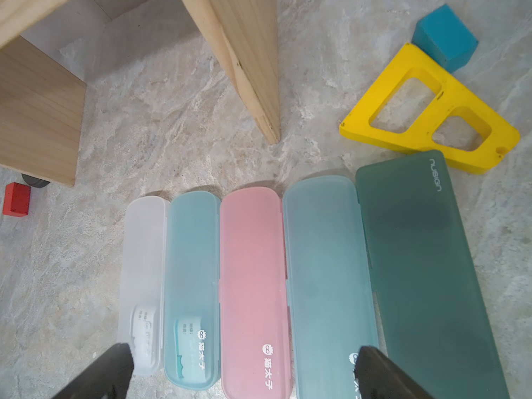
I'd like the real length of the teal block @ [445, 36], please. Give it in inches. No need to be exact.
2 inches

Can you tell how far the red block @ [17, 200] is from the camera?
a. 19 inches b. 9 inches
a

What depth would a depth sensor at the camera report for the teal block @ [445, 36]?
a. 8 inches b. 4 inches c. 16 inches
a

